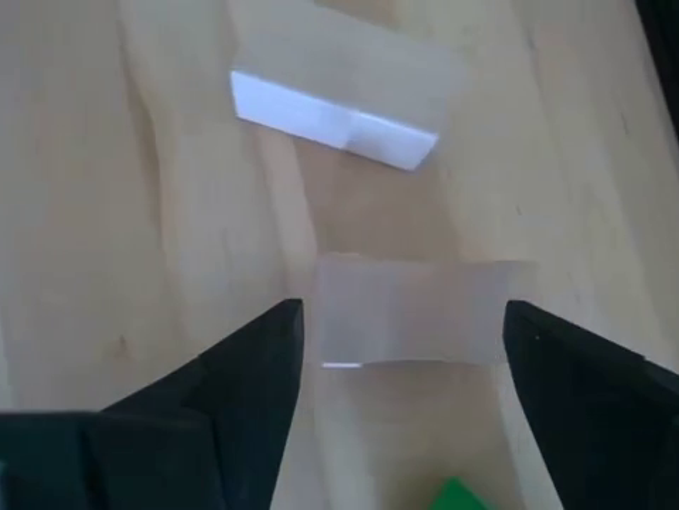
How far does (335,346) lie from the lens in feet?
0.48

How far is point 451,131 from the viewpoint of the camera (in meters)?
0.16

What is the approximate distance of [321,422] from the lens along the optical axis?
142 millimetres

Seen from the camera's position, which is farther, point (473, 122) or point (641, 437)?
point (473, 122)

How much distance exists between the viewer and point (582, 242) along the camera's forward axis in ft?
0.53

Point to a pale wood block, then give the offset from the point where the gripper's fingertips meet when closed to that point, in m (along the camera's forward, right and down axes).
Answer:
[403, 312], offset (0.041, 0.006, 0.001)

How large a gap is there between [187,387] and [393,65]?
0.338 ft

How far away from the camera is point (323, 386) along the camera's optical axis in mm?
144

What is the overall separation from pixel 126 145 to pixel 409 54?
0.09m

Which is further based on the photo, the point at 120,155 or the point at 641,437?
the point at 120,155

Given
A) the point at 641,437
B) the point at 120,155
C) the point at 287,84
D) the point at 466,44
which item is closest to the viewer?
the point at 641,437

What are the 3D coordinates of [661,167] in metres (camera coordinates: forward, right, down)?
(0.170, 0.125, -0.034)

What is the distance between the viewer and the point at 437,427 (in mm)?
147

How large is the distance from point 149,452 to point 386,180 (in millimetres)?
123

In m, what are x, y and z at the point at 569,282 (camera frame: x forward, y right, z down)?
(0.159, 0.082, 0.010)

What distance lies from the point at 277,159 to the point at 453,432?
106 mm

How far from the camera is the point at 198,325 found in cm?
14.1

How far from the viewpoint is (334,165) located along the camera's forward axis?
0.15 metres

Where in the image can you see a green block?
(453, 495)
